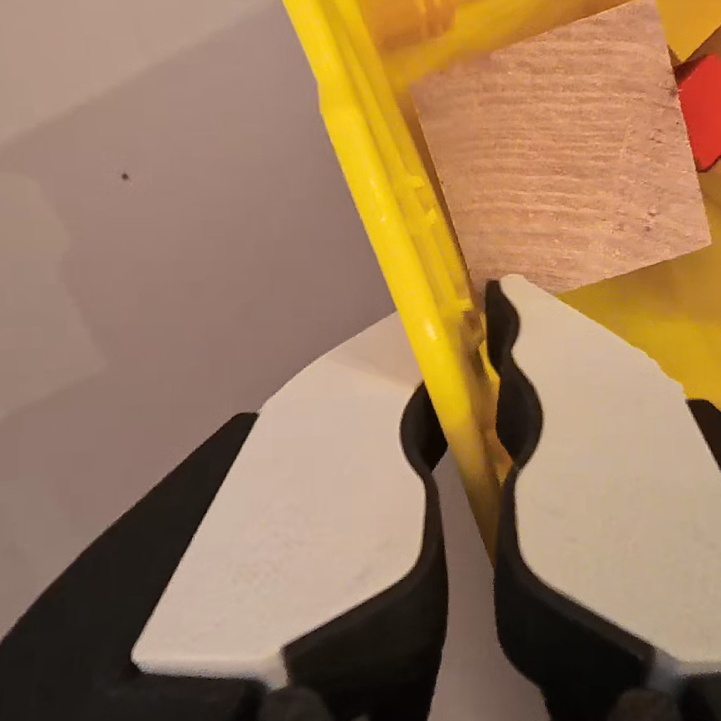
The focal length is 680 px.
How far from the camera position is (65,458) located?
24.1 centimetres

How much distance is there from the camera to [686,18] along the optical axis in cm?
14.7

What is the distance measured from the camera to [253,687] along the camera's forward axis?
2.55 inches

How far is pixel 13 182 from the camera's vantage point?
0.716ft

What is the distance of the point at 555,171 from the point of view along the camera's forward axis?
0.131 meters

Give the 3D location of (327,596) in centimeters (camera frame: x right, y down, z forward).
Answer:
(-0.2, 2.4, 7.1)

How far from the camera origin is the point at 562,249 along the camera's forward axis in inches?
5.35

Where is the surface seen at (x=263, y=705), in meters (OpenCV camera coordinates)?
(-0.007, 0.030, 0.062)

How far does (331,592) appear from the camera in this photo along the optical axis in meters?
0.071

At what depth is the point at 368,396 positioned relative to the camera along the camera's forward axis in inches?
3.82

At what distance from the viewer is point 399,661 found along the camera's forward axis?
73 millimetres
